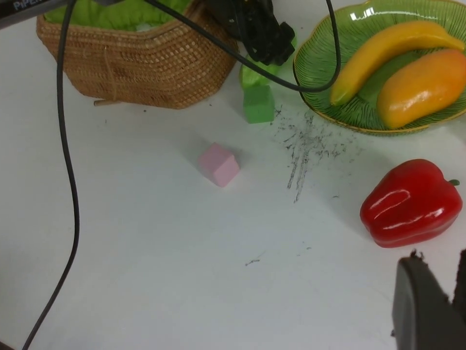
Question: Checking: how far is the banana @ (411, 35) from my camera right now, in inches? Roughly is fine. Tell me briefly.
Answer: The banana @ (411, 35) is at a depth of 22in.

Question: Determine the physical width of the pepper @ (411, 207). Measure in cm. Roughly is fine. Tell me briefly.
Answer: The pepper @ (411, 207) has a width of 9cm.

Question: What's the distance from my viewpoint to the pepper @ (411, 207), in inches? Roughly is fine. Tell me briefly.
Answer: Measured from the camera, the pepper @ (411, 207) is 16in away.

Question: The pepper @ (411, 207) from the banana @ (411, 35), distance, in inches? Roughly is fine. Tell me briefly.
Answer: The estimated distance from the banana @ (411, 35) to the pepper @ (411, 207) is 10in.

